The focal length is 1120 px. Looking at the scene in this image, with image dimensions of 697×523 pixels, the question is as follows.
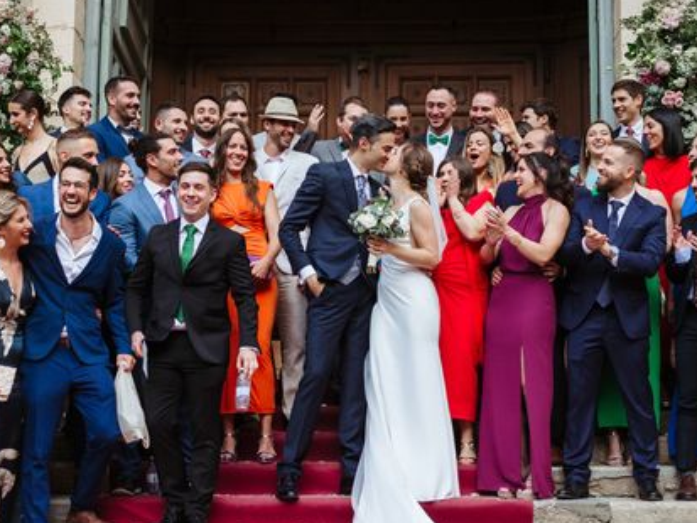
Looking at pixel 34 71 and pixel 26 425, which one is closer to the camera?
pixel 26 425

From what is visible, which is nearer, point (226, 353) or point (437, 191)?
point (226, 353)

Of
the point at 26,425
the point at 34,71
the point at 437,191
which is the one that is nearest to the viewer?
the point at 26,425

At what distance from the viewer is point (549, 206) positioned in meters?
6.61

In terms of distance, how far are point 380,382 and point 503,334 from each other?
81 cm

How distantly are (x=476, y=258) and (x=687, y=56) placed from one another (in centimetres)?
277

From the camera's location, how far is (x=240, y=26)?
14129 mm

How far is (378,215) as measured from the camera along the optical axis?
242 inches

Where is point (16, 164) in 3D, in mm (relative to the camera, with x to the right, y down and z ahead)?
(-2323, -677, 7869)

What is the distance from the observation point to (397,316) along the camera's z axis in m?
6.29

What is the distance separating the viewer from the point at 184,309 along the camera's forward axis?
593cm

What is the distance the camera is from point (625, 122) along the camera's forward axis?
26.7 feet

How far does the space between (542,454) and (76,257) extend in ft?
9.15

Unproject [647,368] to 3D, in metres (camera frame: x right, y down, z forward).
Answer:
(1.70, 0.61, 6.34)

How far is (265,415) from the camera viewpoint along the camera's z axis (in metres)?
6.68

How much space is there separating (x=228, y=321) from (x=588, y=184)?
298 centimetres

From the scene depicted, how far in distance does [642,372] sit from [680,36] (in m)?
3.49

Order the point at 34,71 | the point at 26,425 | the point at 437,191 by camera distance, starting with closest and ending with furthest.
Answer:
the point at 26,425, the point at 437,191, the point at 34,71

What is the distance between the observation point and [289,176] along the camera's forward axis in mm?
7648

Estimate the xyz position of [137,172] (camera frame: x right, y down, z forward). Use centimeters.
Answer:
(-144, -60, 766)

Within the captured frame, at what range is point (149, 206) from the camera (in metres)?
6.80

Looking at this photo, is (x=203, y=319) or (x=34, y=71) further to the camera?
(x=34, y=71)

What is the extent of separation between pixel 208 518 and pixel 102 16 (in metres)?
6.04
